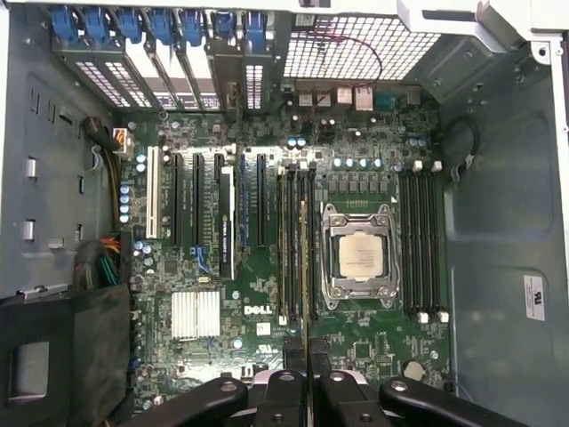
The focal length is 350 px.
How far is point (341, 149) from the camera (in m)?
0.357
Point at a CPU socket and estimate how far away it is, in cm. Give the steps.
Location: (358, 248)
Edges: (358, 213), (361, 298)
Apparent size = sqrt((361 - 358)^2 + (298 - 213)^2) = 85 px
True size: about 8.2 cm
Distance = focal length * true size / apparent size = 350 * 8.2 / 85 = 33.8 cm
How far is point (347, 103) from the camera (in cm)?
33.4
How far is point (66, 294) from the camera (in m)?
0.234
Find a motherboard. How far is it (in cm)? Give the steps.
Location: (283, 226)
Edges: (132, 262), (444, 243)
Apparent size = sqrt((444 - 132)^2 + (262 - 243)^2) = 313 px
True size: about 30.8 cm
Distance = focal length * true size / apparent size = 350 * 30.8 / 313 = 34.4 cm
